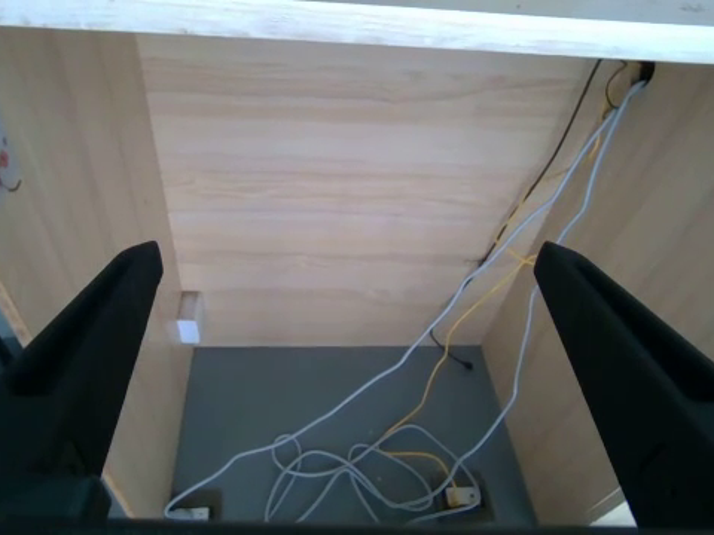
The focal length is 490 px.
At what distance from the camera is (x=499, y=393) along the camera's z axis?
3.885 feet

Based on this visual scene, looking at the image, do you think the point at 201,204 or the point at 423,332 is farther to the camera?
the point at 423,332

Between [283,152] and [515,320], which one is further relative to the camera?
[515,320]

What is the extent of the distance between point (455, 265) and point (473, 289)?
0.295 ft

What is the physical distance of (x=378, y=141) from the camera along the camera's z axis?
2.752 feet

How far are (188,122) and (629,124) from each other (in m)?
0.667

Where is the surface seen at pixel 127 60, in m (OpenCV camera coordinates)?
(-0.294, -0.265, 0.638)

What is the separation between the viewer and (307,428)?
1.077 m

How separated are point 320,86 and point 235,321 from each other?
0.566 metres

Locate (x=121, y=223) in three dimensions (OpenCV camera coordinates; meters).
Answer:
(-0.298, -0.054, 0.625)

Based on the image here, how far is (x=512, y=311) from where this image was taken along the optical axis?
1128mm

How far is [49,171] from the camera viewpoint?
43.4 centimetres

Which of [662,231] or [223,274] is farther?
[223,274]

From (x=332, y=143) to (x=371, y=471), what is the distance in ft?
2.164

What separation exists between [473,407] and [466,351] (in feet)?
0.473

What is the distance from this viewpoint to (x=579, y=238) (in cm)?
92.2

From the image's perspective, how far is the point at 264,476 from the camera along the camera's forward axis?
100.2 centimetres

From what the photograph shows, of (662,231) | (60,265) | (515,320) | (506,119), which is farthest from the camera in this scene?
(515,320)

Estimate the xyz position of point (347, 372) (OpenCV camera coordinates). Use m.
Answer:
(-0.022, 0.247, 1.175)

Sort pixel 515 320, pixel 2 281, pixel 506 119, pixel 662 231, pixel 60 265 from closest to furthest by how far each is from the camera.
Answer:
pixel 2 281, pixel 60 265, pixel 662 231, pixel 506 119, pixel 515 320

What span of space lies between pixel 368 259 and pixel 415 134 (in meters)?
0.282

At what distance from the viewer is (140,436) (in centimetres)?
73.3

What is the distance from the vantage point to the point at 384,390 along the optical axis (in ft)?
3.806
